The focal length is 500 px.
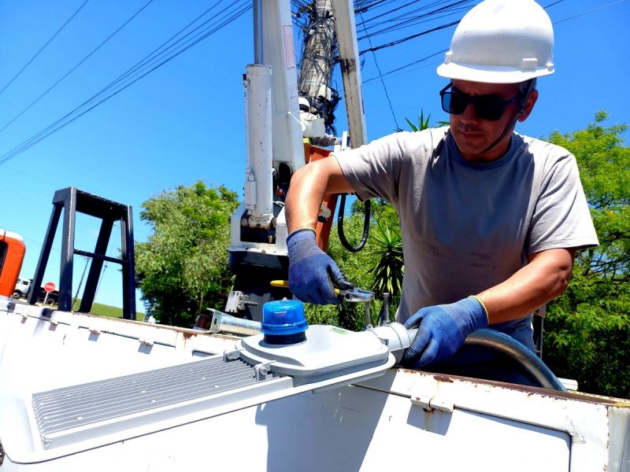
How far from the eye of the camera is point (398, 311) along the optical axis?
2.08 m

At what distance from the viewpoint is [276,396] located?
0.90 metres

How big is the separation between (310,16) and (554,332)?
30.5 ft

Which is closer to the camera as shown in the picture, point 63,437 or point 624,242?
point 63,437

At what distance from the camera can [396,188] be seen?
6.32 ft

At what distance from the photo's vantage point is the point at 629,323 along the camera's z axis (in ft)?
27.1

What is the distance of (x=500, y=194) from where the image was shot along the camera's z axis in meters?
1.70

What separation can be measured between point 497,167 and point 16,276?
458 centimetres

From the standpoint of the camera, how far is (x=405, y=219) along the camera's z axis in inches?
74.4

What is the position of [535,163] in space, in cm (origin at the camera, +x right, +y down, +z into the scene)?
(76, -25, 171)

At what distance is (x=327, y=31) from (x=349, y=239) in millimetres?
5419

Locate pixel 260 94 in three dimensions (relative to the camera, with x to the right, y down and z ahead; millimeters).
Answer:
(-467, -1212, 4242)

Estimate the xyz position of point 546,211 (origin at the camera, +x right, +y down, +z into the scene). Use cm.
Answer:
(75, -8, 162)

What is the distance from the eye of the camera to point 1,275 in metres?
4.60

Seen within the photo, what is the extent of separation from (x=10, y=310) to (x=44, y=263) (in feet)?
1.71

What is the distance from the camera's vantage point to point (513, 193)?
1.68 m

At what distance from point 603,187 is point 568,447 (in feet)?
30.9

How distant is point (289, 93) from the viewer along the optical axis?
4621 millimetres

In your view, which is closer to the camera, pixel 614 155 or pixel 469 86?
pixel 469 86

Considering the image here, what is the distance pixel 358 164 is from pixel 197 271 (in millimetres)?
14485

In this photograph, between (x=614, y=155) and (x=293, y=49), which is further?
(x=614, y=155)

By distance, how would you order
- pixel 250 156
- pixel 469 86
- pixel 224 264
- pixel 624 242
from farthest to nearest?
pixel 224 264, pixel 624 242, pixel 250 156, pixel 469 86

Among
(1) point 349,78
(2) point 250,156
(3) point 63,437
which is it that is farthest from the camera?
(1) point 349,78
